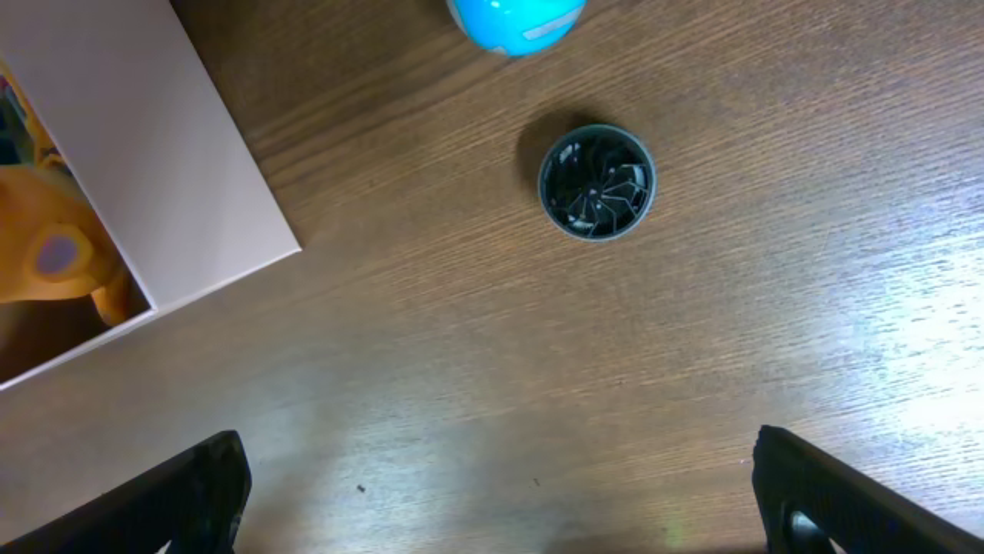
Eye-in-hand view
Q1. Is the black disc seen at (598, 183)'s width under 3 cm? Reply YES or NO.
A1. NO

